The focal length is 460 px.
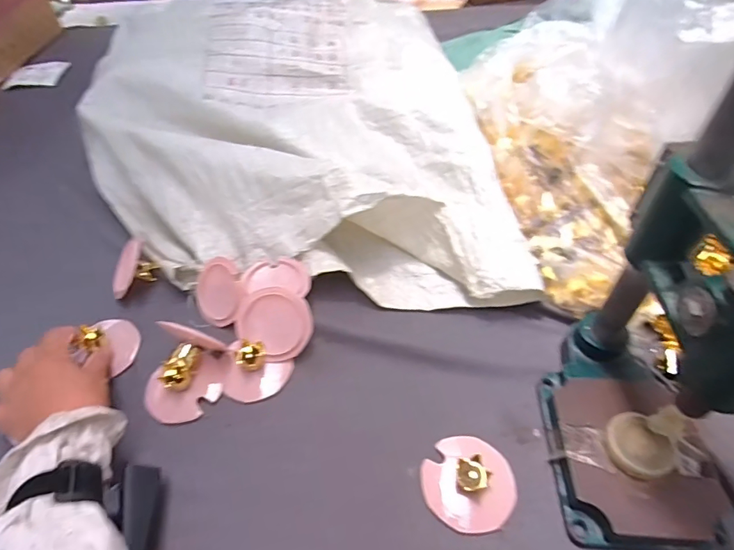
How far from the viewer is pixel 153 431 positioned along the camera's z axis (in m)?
0.416

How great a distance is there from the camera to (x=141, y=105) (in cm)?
64.4

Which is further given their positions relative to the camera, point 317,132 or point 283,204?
point 317,132

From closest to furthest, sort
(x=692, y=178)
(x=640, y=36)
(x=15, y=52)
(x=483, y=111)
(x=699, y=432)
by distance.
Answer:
(x=692, y=178), (x=699, y=432), (x=640, y=36), (x=483, y=111), (x=15, y=52)

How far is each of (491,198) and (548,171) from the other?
0.109m

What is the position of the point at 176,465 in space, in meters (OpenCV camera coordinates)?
(-0.170, 0.169, 0.399)

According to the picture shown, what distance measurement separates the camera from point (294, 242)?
528 millimetres

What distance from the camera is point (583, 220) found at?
555 mm

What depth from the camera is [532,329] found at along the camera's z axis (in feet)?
1.594

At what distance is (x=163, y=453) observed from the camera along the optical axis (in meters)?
0.403

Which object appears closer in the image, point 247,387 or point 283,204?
point 247,387

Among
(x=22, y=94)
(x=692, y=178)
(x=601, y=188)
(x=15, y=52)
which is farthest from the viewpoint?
(x=15, y=52)

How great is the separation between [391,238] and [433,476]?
280 millimetres

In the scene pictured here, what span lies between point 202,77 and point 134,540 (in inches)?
24.63

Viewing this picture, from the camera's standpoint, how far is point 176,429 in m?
0.421

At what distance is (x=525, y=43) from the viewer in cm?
70.1

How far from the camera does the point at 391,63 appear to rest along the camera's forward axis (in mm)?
752

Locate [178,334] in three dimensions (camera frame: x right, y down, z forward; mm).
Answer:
(-186, 58, 441)

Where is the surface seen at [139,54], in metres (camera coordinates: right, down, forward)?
(-0.365, -0.354, 0.715)

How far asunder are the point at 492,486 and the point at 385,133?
462mm

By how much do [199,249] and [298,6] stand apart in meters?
0.514

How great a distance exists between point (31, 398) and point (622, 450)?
484 mm

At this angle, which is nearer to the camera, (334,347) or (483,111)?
(334,347)
